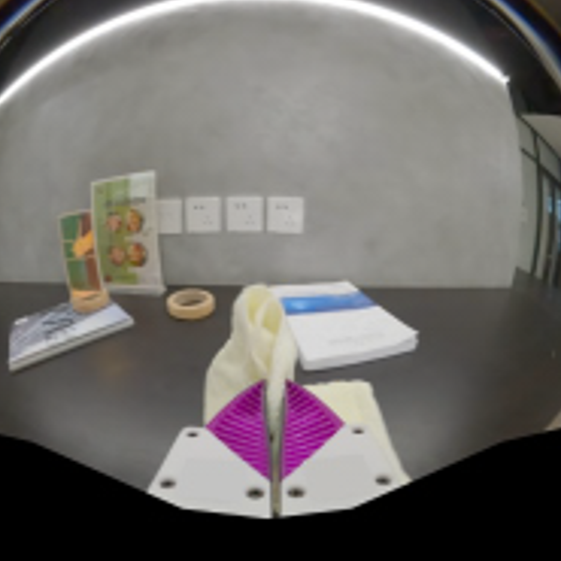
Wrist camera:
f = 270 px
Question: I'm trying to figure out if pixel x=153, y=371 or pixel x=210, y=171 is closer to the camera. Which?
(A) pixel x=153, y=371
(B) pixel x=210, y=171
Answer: A

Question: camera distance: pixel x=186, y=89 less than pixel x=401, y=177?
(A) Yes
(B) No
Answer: A

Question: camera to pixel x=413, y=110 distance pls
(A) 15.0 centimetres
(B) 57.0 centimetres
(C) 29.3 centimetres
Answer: B

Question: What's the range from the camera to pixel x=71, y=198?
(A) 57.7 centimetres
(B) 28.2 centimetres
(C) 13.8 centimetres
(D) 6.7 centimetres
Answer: A

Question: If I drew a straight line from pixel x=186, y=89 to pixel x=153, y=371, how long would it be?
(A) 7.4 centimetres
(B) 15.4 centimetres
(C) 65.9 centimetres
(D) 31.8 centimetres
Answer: C

